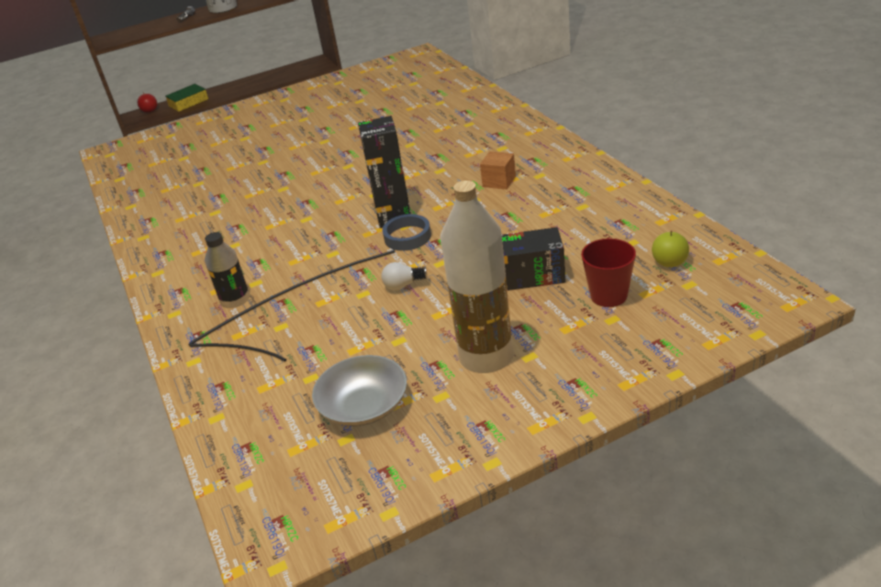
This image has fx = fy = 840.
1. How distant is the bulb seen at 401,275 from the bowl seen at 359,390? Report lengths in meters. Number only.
0.26
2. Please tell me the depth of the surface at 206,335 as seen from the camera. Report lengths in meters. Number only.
1.47
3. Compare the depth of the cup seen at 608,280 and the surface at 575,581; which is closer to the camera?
cup seen at 608,280
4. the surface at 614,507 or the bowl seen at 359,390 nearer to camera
bowl seen at 359,390
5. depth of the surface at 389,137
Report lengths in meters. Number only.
1.57
